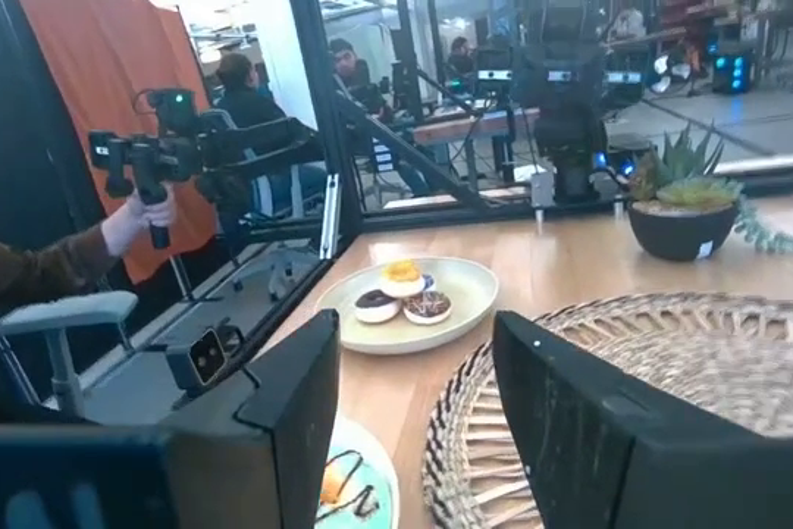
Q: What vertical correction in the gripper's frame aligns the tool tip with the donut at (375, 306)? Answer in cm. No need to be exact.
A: down by 16
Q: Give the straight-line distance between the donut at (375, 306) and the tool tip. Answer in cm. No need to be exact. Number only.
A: 39
